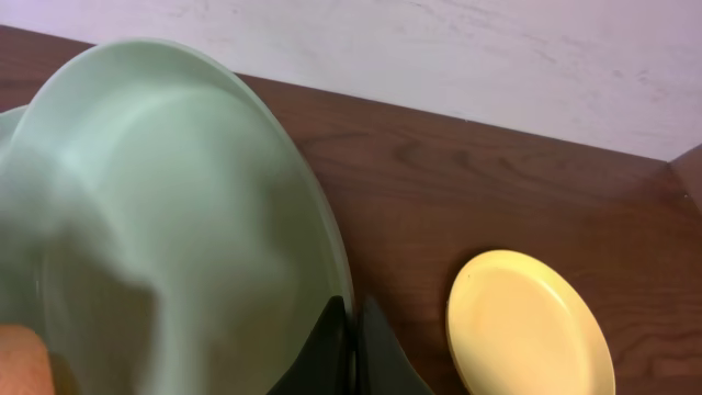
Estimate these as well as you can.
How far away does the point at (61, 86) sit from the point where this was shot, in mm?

138 millimeters

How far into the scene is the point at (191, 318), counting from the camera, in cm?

14.2 centimeters

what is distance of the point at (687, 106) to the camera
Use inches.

21.5 inches

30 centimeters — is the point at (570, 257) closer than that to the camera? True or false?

false

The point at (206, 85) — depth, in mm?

132 millimeters

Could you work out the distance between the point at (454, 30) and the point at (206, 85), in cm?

37.7 centimeters

